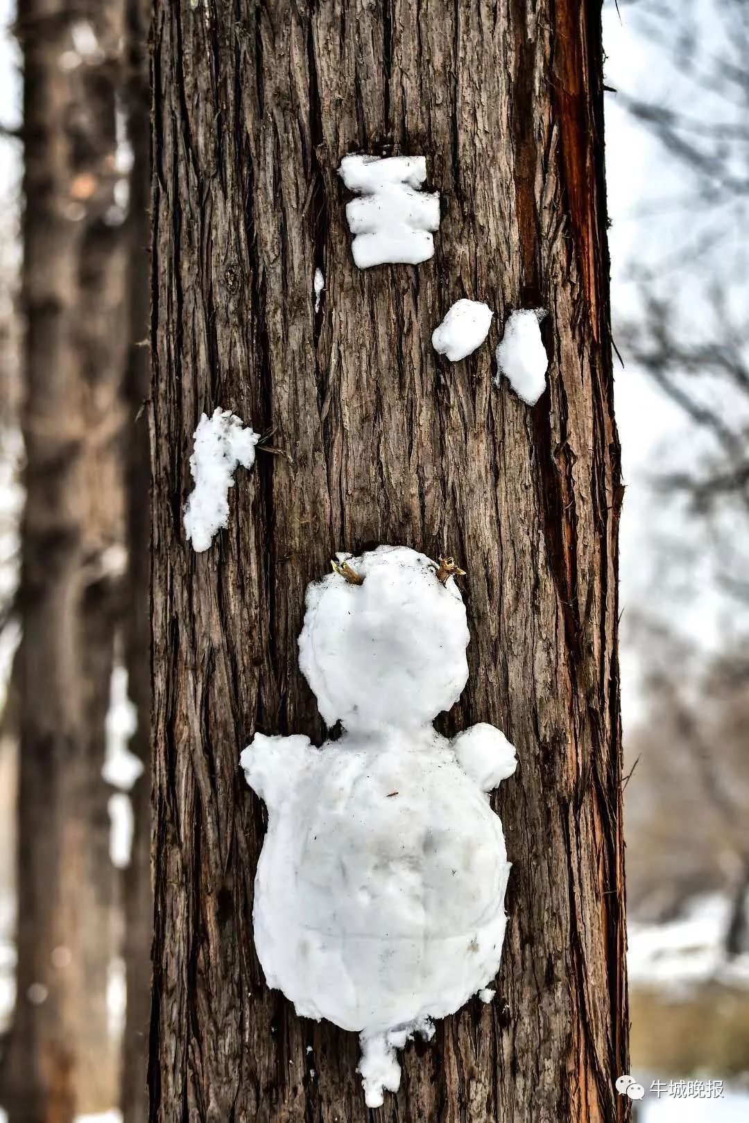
Point (x=444, y=471) from the snow sculpture on tree near (x=381, y=815), distance? Use inches. Return JSON.
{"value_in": 9.6}
does the snow sculpture on tree near (x=381, y=815) exceed 52 inches in distance from the camera
Return JSON.
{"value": false}
If you stretched a string from point (x=185, y=780) straight to point (x=505, y=107), how long would it be? Use inches. Return JSON.
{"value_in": 21.6}
please estimate depth for point (x=419, y=250)
Use inches. Return JSON.
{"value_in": 29.3}
Does point (x=444, y=471) fall at a range of less than 48 inches from the camera? Return JSON.
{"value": true}
Given 14 inches, is point (x=505, y=107) nearer the camera than that? Return JSON.
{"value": false}
